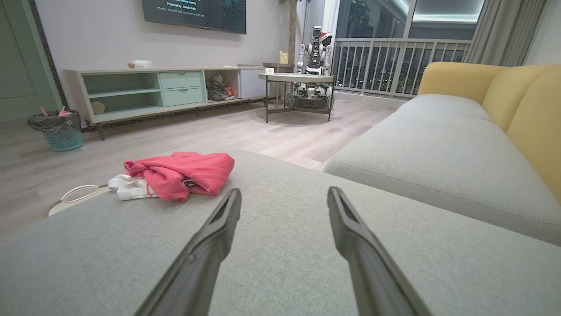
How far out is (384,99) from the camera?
3168 mm

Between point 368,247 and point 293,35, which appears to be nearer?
point 368,247

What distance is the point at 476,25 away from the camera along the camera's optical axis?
7.839ft

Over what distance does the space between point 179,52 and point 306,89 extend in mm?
1530

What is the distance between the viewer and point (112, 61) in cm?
168.6

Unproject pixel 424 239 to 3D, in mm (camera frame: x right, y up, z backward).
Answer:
(189, -106, -281)

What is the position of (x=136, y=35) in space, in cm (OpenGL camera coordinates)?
(-119.9, 102.2, -176.0)

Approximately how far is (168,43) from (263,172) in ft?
6.960

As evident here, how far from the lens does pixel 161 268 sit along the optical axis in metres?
0.239

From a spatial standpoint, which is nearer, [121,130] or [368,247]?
[368,247]

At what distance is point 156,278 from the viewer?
0.754ft

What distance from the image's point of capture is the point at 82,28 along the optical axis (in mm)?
1483

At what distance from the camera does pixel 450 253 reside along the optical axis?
0.260 meters

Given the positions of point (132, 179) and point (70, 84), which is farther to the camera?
point (70, 84)

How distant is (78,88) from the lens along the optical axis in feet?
4.518

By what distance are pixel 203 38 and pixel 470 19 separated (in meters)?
3.071

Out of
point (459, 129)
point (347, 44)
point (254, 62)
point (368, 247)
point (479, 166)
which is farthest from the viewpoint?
point (347, 44)

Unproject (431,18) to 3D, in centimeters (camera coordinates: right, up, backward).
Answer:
(191.1, 176.8, -266.6)

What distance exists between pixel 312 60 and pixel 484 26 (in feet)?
6.411

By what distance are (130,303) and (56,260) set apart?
0.142m

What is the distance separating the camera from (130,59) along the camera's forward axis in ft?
5.838

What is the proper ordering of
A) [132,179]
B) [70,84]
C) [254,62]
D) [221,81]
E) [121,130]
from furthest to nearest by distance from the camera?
[254,62] → [221,81] → [121,130] → [70,84] → [132,179]

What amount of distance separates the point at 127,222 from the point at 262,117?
213.2 centimetres
